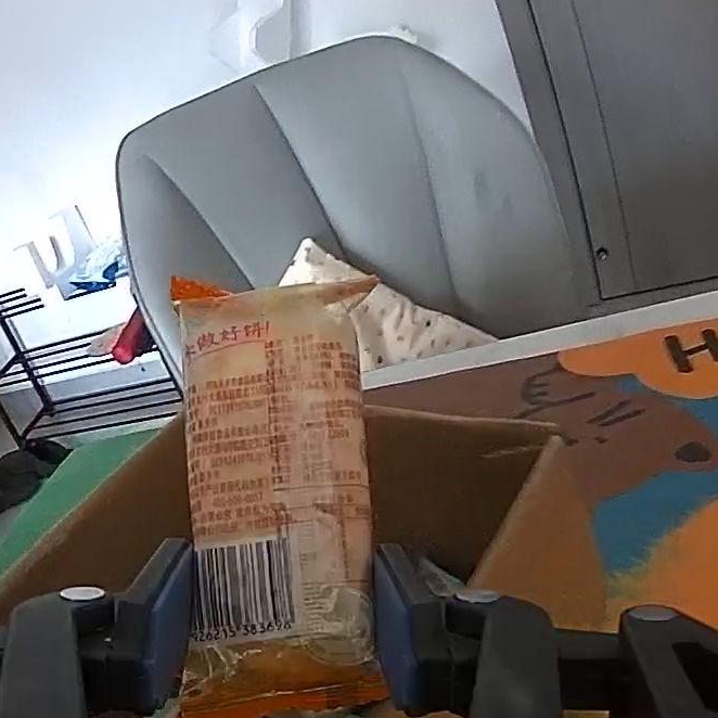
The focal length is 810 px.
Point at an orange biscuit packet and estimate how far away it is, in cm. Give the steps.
Pixel: (279, 474)
Edge pixels: (187, 505), (372, 502)
Span in the image = √((372 − 187)² + (505 − 502)²) = 185 px
Physical span ≈ 3.3 cm
Depth = focal length × physical span / span in the image = 810 × 3.3 / 185 = 14.4 cm
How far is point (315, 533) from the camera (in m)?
0.14
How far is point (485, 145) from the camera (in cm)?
84.8
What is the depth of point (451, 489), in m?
0.27
